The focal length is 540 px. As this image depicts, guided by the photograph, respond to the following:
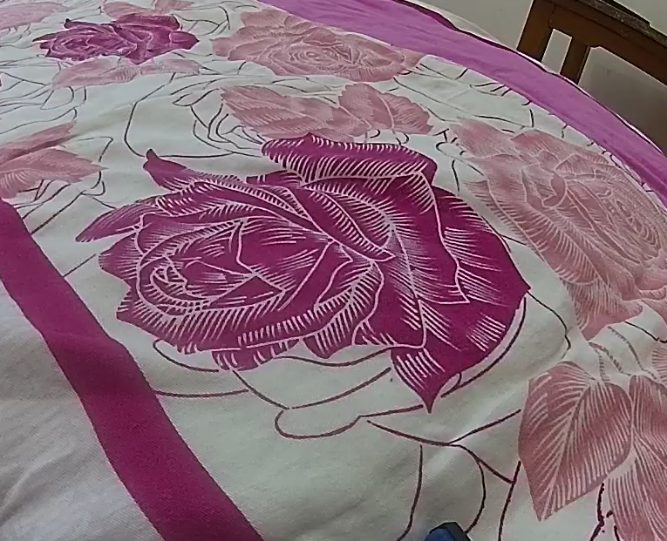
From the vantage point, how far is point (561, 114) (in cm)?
30.3

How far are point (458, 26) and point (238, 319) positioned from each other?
0.418 metres

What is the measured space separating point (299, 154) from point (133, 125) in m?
0.067

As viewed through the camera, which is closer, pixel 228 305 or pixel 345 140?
pixel 228 305

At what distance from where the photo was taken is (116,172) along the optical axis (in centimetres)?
17.2

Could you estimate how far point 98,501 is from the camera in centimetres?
8.7

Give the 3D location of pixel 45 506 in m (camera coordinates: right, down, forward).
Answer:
(-0.053, 0.043, 0.083)

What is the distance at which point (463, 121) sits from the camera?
0.248 meters

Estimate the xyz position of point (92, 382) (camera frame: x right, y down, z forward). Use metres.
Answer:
(-0.052, 0.024, 0.106)

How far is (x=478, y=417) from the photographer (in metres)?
0.120

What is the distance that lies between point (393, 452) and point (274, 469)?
26 mm

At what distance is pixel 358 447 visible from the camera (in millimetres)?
108

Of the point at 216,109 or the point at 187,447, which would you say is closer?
the point at 187,447

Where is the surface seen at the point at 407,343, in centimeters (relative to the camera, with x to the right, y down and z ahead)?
(1.9, 1.7, 13.3)

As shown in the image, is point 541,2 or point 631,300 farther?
point 541,2

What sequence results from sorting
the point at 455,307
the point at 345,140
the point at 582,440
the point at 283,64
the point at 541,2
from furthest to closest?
the point at 541,2 → the point at 283,64 → the point at 345,140 → the point at 455,307 → the point at 582,440

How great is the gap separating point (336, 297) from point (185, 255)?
4.2cm

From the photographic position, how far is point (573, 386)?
13.6cm

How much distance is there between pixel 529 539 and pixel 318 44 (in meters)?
0.286

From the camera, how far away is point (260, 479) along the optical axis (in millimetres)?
98

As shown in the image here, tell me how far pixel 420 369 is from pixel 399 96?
170 millimetres

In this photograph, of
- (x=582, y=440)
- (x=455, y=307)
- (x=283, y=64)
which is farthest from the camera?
(x=283, y=64)

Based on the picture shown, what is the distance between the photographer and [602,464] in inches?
4.66
